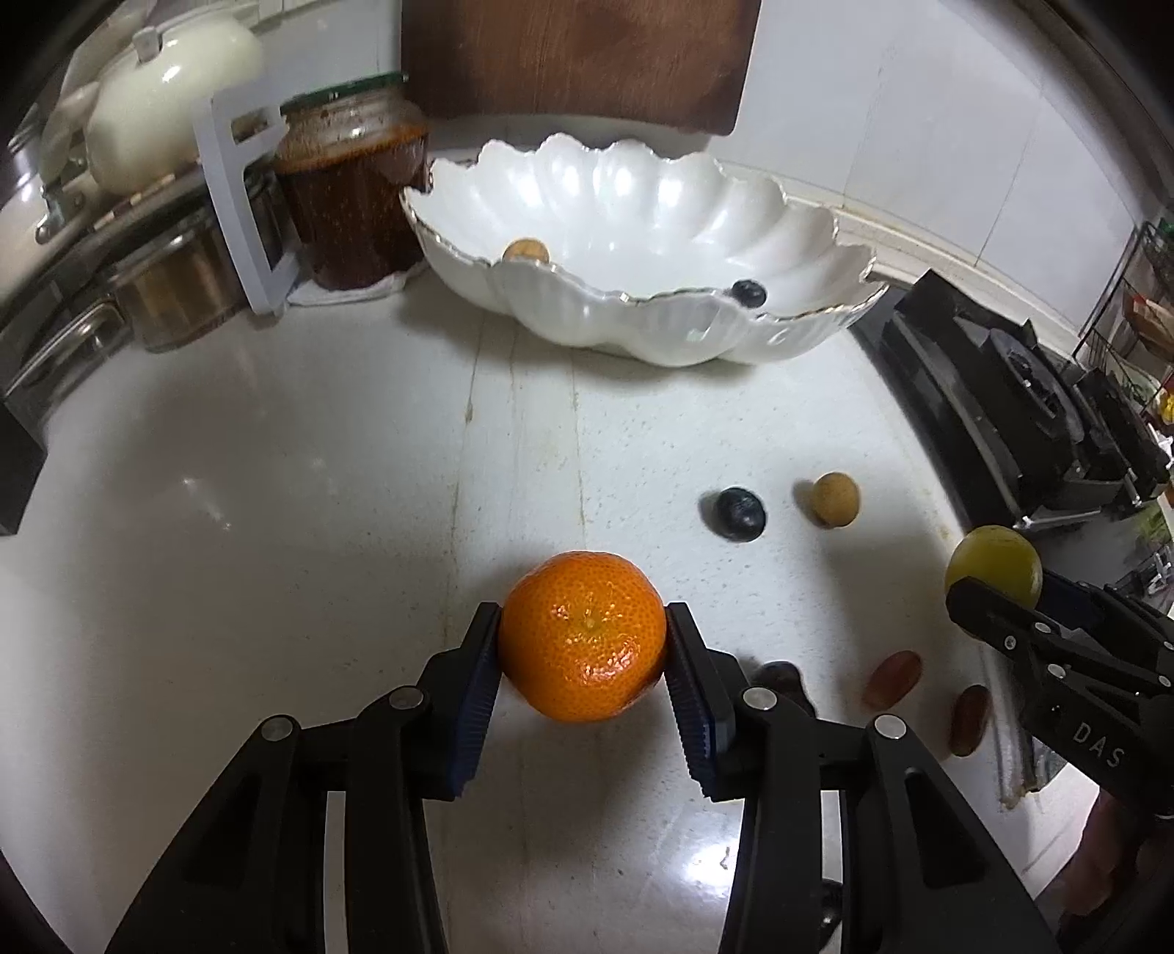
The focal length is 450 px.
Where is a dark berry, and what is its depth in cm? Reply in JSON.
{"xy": [739, 514], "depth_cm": 16.4}
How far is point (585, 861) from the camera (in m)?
0.105
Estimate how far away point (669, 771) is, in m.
0.123
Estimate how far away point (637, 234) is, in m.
0.306
